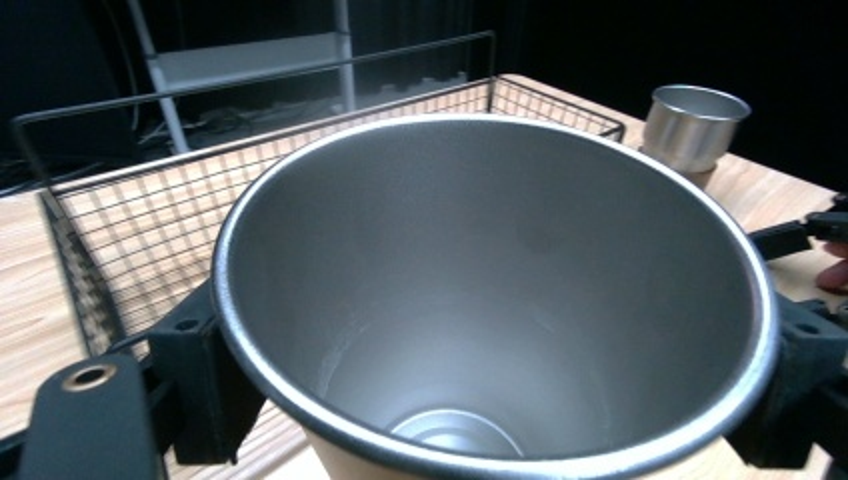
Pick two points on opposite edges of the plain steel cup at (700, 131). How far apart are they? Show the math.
Physical size ≈ 6.9 cm
Opposite edges: (653, 107), (728, 145)
Size in pixels = √((728 − 653)² + (145 − 107)²) = 84 px
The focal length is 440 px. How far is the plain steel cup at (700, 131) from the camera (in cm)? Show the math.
Depth = focal length × physical size ÷ size in pixels = 440 × 6.9 ÷ 84 = 36.1 cm
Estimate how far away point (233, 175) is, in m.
0.409
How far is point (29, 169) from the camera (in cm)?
156.4
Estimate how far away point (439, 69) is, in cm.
247.0
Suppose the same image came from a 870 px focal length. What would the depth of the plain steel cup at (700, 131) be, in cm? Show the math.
Depth = focal length × physical size ÷ size in pixels = 870 × 6.9 ÷ 84 = 71.5 cm
